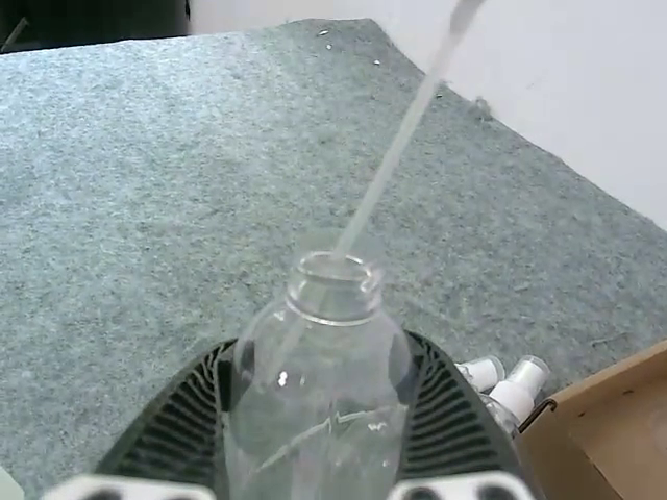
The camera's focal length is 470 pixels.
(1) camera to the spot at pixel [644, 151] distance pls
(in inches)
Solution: 16.5 in from the camera.
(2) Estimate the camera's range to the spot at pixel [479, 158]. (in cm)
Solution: That's 41.4 cm.
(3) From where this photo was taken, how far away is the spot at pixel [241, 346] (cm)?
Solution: Close to 11.5 cm.
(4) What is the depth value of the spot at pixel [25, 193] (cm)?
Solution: 31.1 cm.
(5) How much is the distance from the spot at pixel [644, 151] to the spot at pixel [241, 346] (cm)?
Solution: The distance is about 43.7 cm.
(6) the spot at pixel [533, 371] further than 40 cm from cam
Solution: No
